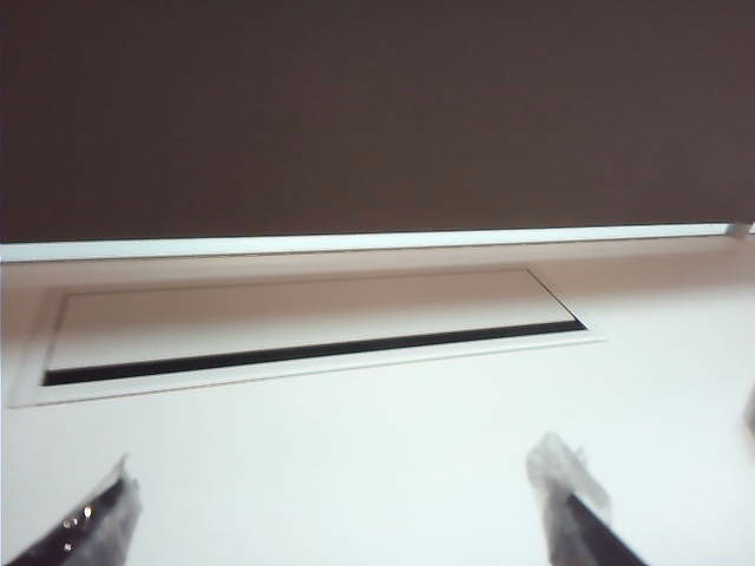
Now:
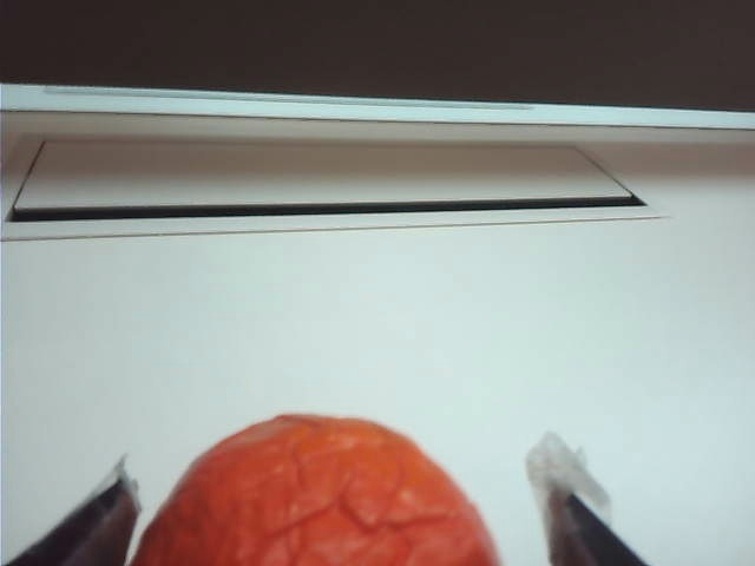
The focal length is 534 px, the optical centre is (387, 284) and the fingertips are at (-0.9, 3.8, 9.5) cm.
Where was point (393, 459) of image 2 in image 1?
out of view
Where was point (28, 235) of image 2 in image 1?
[61, 398]
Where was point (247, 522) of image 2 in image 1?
out of view
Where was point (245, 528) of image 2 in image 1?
out of view
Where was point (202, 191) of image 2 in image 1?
[207, 340]
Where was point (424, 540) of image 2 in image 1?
out of view
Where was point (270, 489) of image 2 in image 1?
out of view
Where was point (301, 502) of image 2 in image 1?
out of view
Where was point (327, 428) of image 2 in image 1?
out of view
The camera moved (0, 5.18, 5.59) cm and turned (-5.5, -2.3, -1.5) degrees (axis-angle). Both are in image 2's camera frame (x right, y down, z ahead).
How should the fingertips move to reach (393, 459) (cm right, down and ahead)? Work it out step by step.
Same point in image 1: out of view, so can't triangulate
Depth ≈ 10.0 cm
Right of the camera = (x − centre x) × depth / focal length = (393 − 387) × 10.0 / 534 = 0.1 cm
Down from the camera = (y − centre y) × depth / focal length = (459 − 284) × 10.0 / 534 = 3.3 cm
Offset = (right, down, depth) − fingertips = (0.1, 3.3, 10.0) − (-0.9, 3.8, 9.5) = (1.0, -0.5, 0.5) cm
Between the fingers? maybe
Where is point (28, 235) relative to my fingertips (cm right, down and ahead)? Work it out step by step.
Same point in image 1: (61, 398)
Lens distortion: small
Corrected for the turn = (61, 398) rotated by (5.5, 2.3, 1.5) degrees = (92, 335)
Shift in y = 335 − 235 = 100 px
Pixels from centre = 335 − 284 = 51 px
Depth = (focal length × move down − pixels from centre × move ahead) / shift = (534 × 5.18 − 51 × 5.59) / 100 = (2766.12 − 285.09) / 100 = 2481.03 / 100 = 24.8 cm
Right of the camera ≈ -16.5 cm
Down from the camera ≈ -2.3 cm
Offset = (right, down, depth) − fingertips = (-16.5, -2.3, 24.8) − (-0.9, 3.8, 9.5) = (-15.6, -6.1, 15.3) cm
Between the fingers? no
